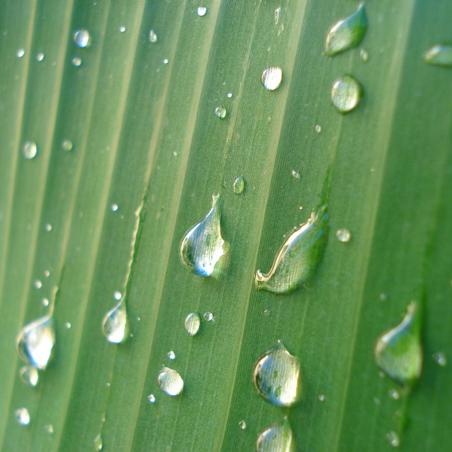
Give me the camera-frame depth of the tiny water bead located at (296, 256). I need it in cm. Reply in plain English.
I'd estimate 6.2 centimeters.
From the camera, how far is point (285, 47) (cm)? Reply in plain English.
I'd say 6.7 centimeters.
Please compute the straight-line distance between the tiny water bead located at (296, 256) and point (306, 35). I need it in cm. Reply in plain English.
Straight line: 2.8 centimeters.
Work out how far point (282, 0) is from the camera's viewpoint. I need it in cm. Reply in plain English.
It's 6.8 centimeters away.
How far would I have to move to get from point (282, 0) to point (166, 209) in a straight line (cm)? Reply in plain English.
That's roughly 3.3 centimeters.
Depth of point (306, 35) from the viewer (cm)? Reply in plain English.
Roughly 6.4 centimeters from the viewpoint.
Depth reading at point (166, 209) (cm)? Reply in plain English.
Roughly 7.3 centimeters.
